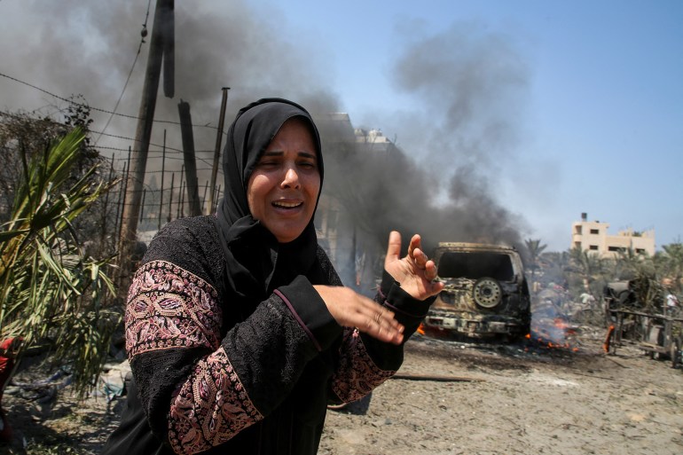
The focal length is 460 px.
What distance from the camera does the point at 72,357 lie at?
113 inches

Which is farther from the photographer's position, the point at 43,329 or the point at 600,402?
the point at 600,402

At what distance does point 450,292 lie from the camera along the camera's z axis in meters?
8.20

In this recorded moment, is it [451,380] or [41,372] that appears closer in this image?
[41,372]

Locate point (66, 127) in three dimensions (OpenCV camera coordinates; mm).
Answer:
(-3536, -1291, 5984)

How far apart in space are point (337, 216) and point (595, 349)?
491 inches

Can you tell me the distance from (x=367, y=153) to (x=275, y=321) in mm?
17303

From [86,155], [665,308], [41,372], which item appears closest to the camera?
[41,372]

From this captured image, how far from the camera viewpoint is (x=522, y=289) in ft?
26.1

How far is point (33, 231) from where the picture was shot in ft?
7.07

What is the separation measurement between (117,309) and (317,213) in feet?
57.0

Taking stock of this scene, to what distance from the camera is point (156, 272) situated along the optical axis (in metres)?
1.04

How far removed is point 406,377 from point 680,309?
6734 mm

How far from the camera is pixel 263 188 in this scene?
123 centimetres

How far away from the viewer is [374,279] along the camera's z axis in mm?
19141

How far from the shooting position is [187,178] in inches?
329

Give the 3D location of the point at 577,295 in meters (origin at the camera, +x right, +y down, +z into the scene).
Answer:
(10.36, 2.99, 20.36)

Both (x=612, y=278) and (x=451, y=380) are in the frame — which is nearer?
(x=451, y=380)

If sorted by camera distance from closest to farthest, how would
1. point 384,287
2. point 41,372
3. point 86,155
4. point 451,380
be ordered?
1. point 384,287
2. point 41,372
3. point 451,380
4. point 86,155

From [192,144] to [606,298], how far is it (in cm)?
890

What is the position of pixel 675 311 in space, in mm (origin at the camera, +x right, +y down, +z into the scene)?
(6660, 1681, 9266)

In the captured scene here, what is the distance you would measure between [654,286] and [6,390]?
1105 cm

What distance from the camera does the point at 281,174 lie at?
4.05 ft
